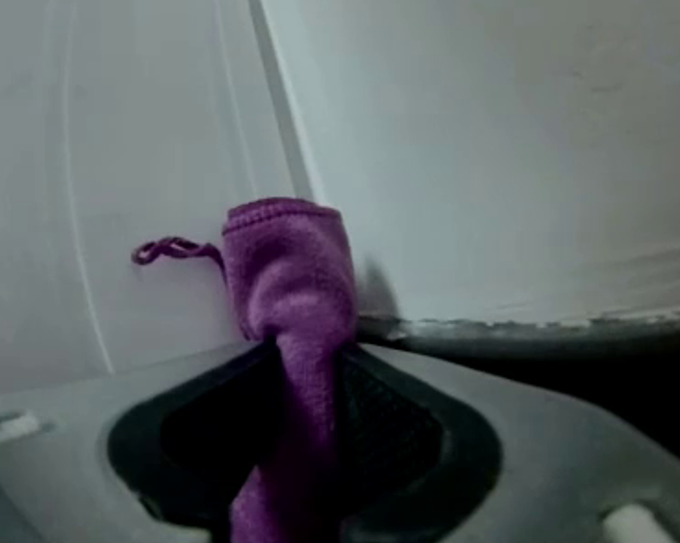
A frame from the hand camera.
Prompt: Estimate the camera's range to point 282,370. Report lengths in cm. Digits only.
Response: 10.6

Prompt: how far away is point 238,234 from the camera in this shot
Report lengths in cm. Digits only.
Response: 10.6

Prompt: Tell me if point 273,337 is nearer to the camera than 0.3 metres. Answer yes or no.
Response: Yes

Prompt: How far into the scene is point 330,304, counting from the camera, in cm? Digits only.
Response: 10.9

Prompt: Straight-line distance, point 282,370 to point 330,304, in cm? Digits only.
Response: 3.1

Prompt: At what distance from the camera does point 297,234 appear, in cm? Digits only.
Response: 10.8

